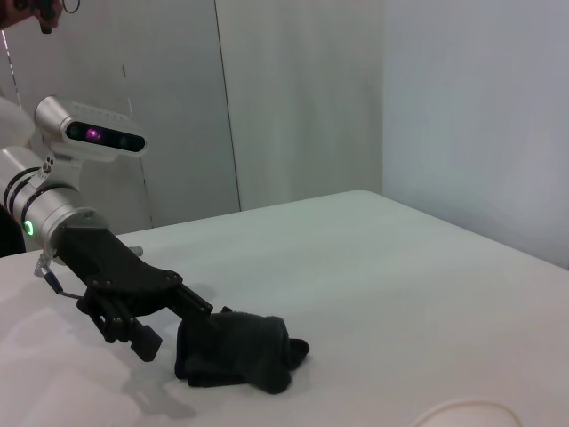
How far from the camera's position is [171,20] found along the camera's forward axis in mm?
1834

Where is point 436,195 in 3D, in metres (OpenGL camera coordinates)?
(0.216, 0.029, -0.801)

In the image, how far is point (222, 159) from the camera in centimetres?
200.4

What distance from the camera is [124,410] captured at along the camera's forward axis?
0.406 metres

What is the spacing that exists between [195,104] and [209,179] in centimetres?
28.0

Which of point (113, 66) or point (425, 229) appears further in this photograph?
point (113, 66)

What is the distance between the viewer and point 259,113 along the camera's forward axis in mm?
1645

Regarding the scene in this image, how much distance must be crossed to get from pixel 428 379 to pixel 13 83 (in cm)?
181.4

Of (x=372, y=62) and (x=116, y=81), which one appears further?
(x=116, y=81)

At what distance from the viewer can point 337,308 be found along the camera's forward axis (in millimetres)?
531

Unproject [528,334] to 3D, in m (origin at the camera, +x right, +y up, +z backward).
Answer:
(0.204, -0.102, -0.466)

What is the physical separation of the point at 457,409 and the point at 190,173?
1.720m

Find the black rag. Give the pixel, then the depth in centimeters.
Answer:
[241, 351], 42.2 centimeters

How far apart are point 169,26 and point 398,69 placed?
1.237 m

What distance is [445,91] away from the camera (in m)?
0.740

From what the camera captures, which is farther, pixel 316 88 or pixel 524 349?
pixel 316 88

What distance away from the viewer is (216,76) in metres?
1.908

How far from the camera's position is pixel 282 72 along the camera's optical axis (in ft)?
4.680
